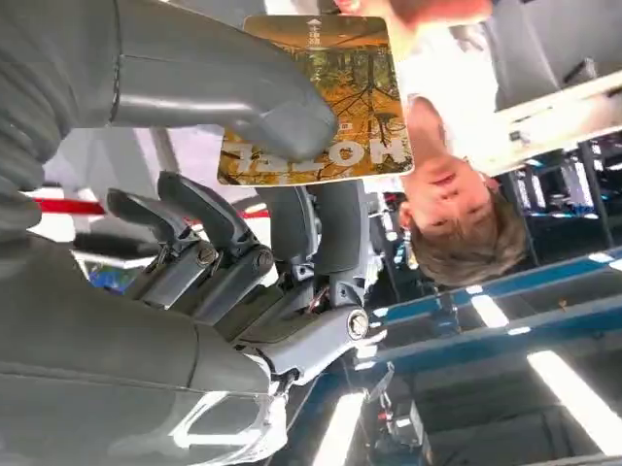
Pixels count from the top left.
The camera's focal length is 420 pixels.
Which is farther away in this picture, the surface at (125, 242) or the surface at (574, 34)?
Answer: surface at (574, 34)
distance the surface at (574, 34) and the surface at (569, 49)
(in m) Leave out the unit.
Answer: 0.08
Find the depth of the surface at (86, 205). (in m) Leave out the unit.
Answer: 1.34
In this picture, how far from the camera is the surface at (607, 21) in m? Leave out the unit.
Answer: 2.23
